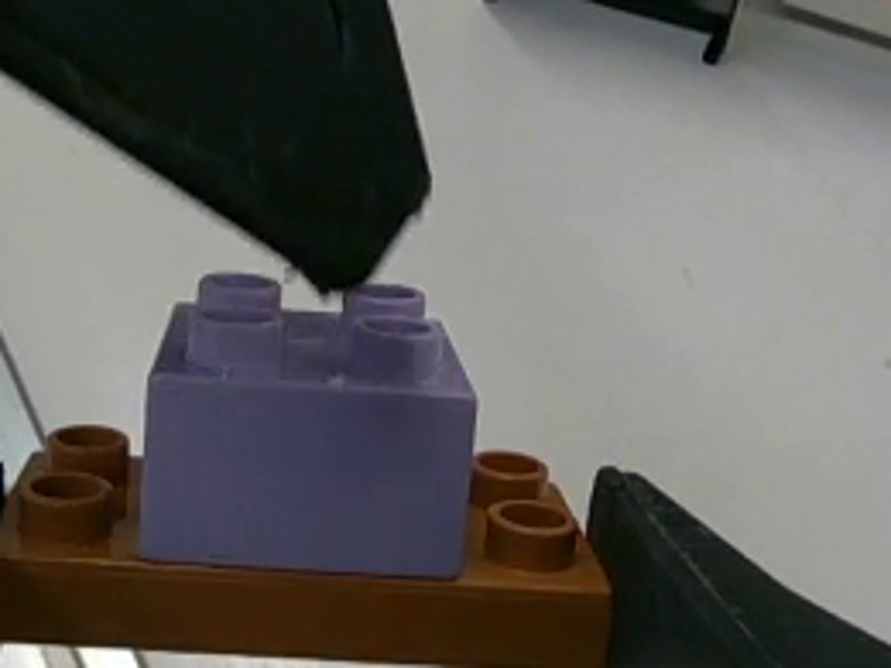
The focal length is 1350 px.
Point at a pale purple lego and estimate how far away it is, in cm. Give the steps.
Pixel: (306, 433)
Edges: (149, 414), (474, 437)
Apparent size = √((474 - 149)² + (437 - 414)²) = 326 px
Real size ≈ 3.1 cm
Distance from the camera = focal length · real size / apparent size = 1350 · 3.1 / 326 = 12.8 cm
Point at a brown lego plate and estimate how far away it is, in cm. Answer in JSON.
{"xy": [63, 580], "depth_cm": 13.1}
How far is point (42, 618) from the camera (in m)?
0.132
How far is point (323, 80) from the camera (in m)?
0.108
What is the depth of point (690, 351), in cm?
48.9
